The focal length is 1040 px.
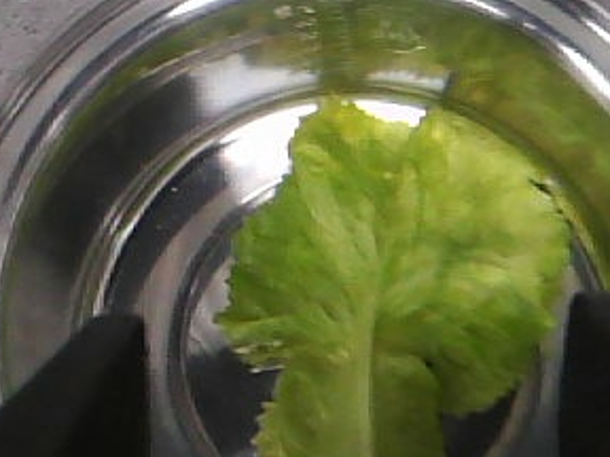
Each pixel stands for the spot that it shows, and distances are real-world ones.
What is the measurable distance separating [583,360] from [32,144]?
0.25 metres

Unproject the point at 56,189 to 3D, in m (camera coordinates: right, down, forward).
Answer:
(-0.080, -0.013, 0.344)

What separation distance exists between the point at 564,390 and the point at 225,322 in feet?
0.84

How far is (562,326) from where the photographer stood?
0.39m

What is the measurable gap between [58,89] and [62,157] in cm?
2.2

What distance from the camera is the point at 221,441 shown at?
1.250 feet

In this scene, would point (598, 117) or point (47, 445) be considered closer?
point (47, 445)

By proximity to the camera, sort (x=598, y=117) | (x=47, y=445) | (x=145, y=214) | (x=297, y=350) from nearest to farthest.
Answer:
(x=47, y=445) < (x=598, y=117) < (x=297, y=350) < (x=145, y=214)

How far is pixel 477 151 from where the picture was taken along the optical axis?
1.229 ft

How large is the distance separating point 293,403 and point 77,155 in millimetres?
107

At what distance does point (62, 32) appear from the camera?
33.9 centimetres

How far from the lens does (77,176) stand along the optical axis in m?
0.35

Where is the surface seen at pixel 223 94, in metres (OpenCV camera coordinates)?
(-0.030, -0.048, 0.380)

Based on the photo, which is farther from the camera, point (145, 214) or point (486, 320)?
point (145, 214)

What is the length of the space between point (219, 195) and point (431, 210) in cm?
8.2

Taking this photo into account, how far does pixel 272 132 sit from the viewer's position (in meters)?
0.40

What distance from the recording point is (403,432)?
34.5 cm

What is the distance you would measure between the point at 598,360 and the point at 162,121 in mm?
283

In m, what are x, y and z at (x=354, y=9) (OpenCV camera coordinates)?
(0.017, -0.076, 0.360)

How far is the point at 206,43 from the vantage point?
36.1 cm

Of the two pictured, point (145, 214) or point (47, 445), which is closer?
point (47, 445)

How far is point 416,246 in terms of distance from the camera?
363mm

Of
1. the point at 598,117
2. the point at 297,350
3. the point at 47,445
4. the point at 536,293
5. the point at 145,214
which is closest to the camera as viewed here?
the point at 47,445
